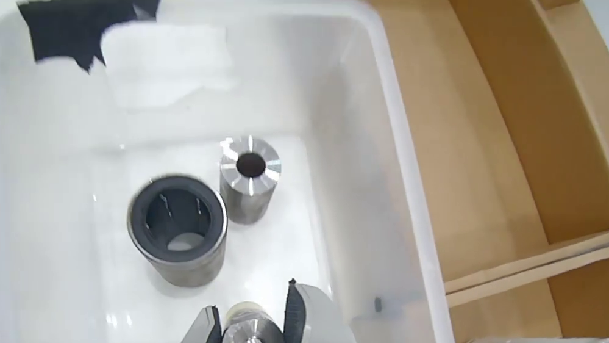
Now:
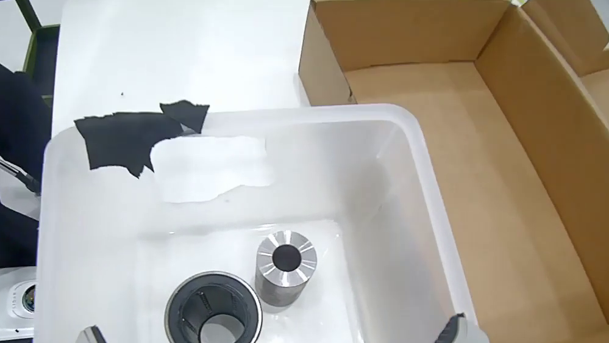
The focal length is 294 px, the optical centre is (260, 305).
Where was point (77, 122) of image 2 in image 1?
[20, 7]
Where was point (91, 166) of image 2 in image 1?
[36, 57]
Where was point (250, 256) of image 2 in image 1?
[213, 169]
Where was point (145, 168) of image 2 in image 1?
[95, 60]
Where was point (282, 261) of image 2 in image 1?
[247, 170]
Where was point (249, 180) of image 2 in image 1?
[209, 83]
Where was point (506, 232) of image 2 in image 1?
[463, 156]
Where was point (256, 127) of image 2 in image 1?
[214, 15]
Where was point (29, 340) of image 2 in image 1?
out of view
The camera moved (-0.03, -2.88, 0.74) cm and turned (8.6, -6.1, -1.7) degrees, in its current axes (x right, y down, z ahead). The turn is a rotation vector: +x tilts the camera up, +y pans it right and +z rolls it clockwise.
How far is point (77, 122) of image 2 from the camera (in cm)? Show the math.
Same point in image 1: (20, 7)
Lens distortion: too large to triangulate
Depth ≈ 14.1 cm
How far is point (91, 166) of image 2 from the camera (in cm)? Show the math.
Same point in image 1: (36, 57)
Lens distortion: too large to triangulate
Depth ≈ 16.3 cm
